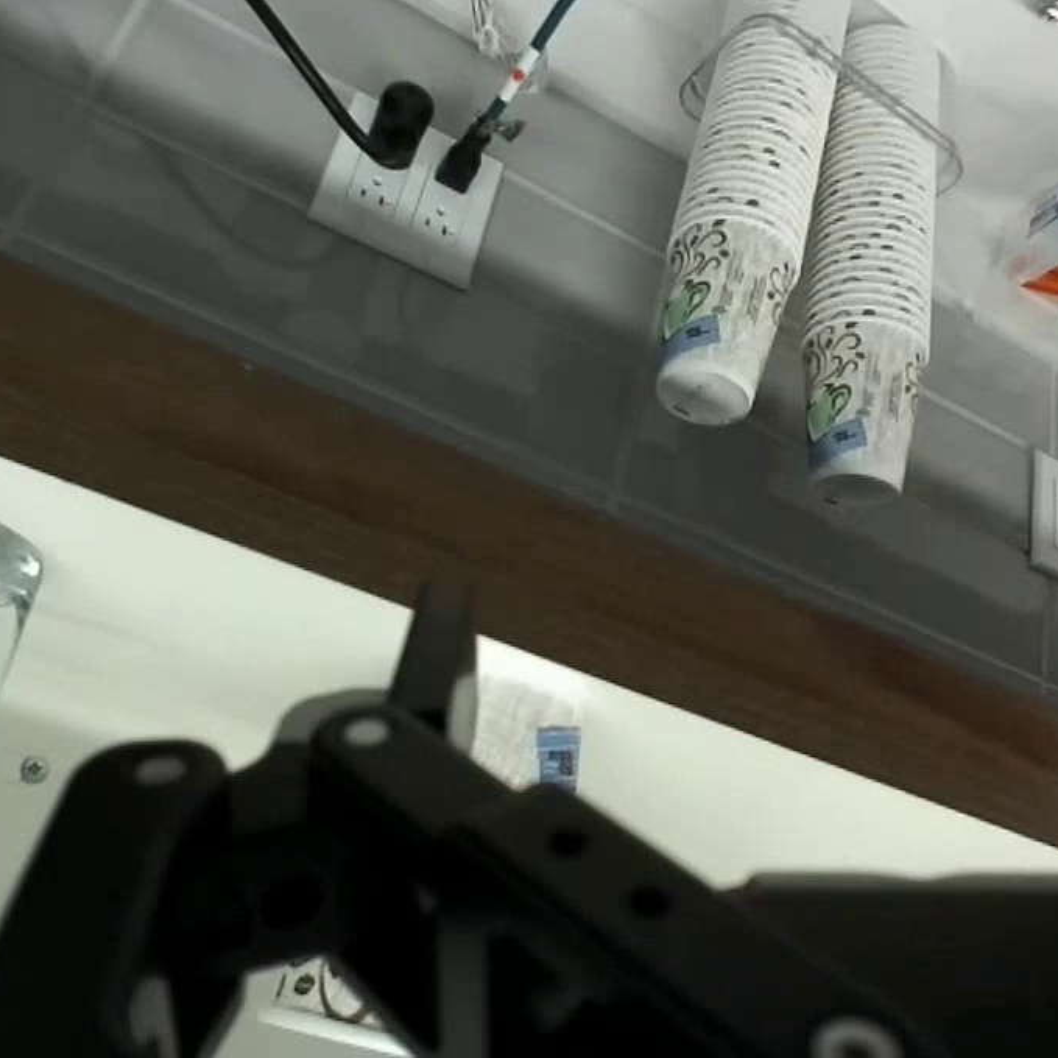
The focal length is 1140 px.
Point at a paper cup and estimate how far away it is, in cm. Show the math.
Location: (857, 354)
Endpoints: (863, 318), (863, 504)
Span in pixels = 504 - 318 = 186 px
Physical span ≈ 12.4 cm
Depth = focal length × physical span / span in pixels = 1140 × 12.4 / 186 = 76.0 cm
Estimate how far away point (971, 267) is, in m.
1.015
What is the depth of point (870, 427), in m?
0.740
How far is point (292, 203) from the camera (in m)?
0.734
